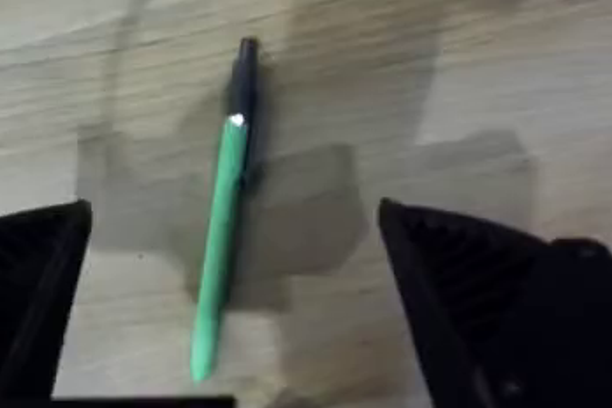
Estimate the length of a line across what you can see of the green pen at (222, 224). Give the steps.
True size ≈ 14.8 cm
Opposite edges: (200, 381), (249, 38)
Size in pixels = sqrt((249 - 200)^2 + (381 - 38)^2) = 346 px
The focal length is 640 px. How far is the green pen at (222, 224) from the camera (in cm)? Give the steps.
Depth = focal length * true size / size in pixels = 640 * 14.8 / 346 = 27.4 cm
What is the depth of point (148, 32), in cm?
27.1
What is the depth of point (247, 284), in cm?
27.7
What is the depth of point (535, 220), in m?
0.261
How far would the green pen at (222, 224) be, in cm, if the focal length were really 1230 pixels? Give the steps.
Depth = focal length * true size / size in pixels = 1230 * 14.8 / 346 = 52.6 cm
